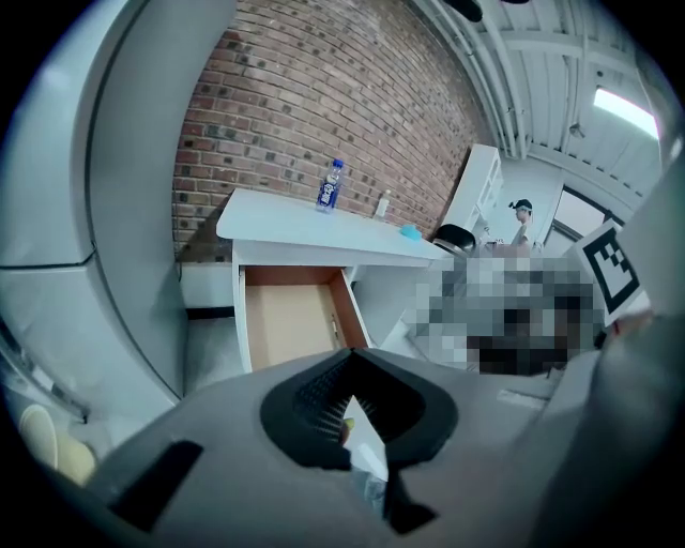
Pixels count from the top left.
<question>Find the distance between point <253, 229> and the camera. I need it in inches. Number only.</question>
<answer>9.4</answer>
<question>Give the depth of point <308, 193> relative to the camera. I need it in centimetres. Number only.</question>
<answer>77.1</answer>
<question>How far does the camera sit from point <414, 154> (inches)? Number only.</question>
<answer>37.6</answer>
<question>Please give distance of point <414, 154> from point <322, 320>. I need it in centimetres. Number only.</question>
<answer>124.1</answer>
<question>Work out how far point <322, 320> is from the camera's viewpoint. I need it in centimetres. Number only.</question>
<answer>46.9</answer>
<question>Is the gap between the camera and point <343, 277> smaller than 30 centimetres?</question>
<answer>no</answer>
